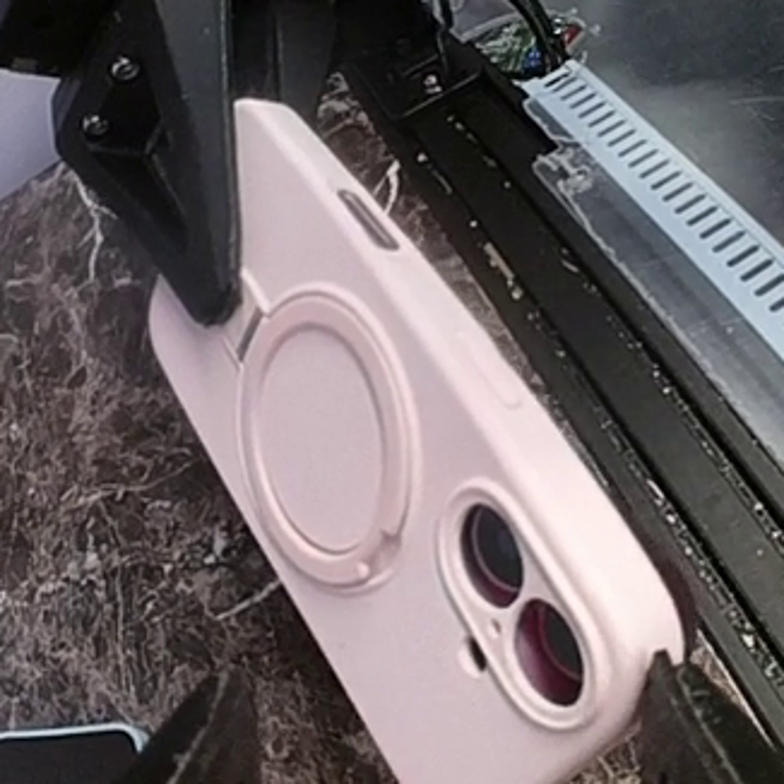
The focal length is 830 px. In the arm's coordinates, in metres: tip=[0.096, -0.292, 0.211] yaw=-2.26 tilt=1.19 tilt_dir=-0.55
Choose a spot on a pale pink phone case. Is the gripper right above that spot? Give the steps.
Pale pink phone case: at (359, 412)
Spot straight below the gripper: (512, 744)
Gap right in the picture ≈ -0.019 m
Gap up in the picture ≈ 0.056 m
Picture right, in the arm's axes = (cos(yaw), sin(yaw)) = (cos(-2.26), sin(-2.26)) = (-0.636, -0.772)
Picture up, in the arm's axes = (-sin(yaw), cos(yaw)) = (0.772, -0.636)
Move = gap right · picture right + gap up · picture up = -0.019 · (-0.636, -0.772) + 0.056 · (0.772, -0.636) = (0.055, -0.021) m
Goal = tip + move = (0.096, -0.292) + (0.055, -0.021) = (0.151, -0.313) m
Length of the move = √(0.055² + (-0.021)²) = 0.059 m
Lined up (within 0.02 m)? 0.059 ≥ 0.02, so no
